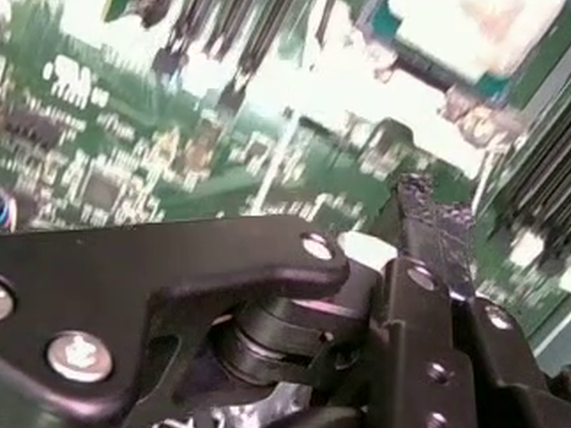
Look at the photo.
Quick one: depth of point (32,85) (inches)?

about 9.2in

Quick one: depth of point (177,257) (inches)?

about 3.8in

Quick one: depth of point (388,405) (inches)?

about 3.2in

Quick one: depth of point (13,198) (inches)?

about 9.3in

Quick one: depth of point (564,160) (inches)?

about 8.6in

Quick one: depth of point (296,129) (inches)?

about 9.0in

